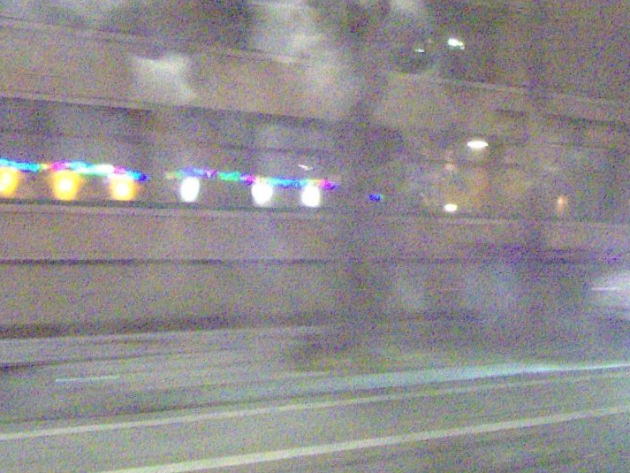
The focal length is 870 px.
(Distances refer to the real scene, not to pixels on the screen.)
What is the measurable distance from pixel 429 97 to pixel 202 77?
7.62 m

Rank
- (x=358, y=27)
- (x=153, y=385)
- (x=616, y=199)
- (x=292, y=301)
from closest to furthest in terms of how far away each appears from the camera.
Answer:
(x=153, y=385) → (x=358, y=27) → (x=292, y=301) → (x=616, y=199)

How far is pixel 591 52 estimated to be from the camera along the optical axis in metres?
30.8

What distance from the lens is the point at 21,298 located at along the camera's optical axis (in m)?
12.4

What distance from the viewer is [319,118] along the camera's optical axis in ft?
83.1

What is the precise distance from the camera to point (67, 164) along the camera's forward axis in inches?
873

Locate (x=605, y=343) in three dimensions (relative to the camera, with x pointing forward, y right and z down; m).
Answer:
(12.61, 4.24, 1.50)

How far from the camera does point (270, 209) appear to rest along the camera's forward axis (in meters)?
24.4

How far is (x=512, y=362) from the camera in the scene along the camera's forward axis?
10.5 meters

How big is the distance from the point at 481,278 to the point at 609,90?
17489 millimetres

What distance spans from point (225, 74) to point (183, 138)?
2013 millimetres

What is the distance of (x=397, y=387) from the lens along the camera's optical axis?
30.3 ft

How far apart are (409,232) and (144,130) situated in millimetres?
8786

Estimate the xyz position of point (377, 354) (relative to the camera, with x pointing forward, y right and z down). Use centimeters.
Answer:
(1021, 74, 132)

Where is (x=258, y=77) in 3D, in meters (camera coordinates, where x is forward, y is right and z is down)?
(24.19, -1.55, -4.26)

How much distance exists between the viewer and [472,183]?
94.2ft

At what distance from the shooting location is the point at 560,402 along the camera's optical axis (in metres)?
8.00

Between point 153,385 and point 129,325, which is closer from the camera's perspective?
point 153,385

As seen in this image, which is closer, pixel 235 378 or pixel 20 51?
pixel 235 378

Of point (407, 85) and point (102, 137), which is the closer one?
point (102, 137)

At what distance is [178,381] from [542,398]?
3599 millimetres

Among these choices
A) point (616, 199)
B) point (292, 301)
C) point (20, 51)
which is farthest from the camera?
point (616, 199)

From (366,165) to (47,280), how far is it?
206 inches
